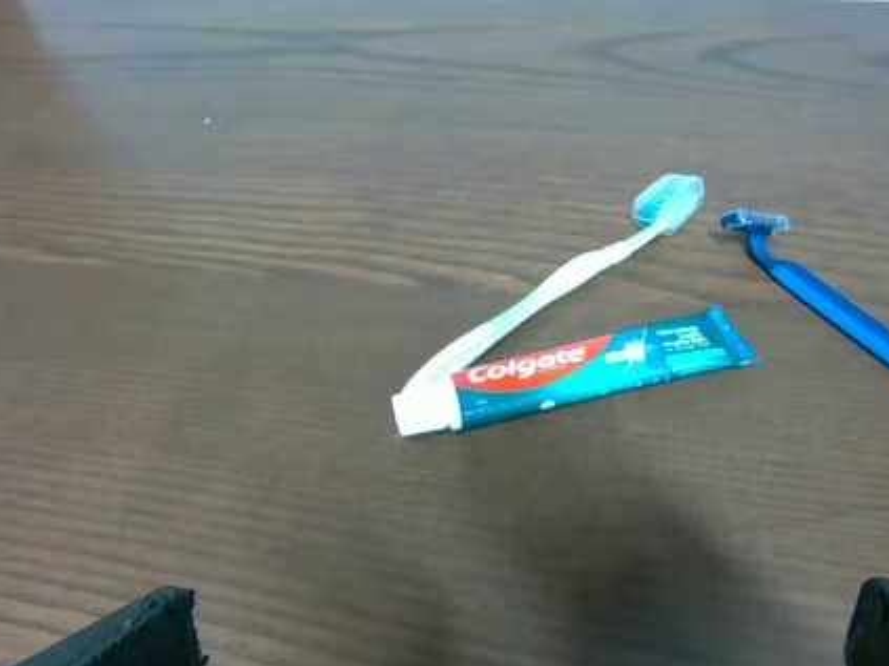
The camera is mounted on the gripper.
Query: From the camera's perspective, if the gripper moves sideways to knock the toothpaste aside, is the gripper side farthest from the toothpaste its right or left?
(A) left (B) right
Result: (A) left
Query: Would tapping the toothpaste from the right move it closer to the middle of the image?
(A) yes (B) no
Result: (A) yes
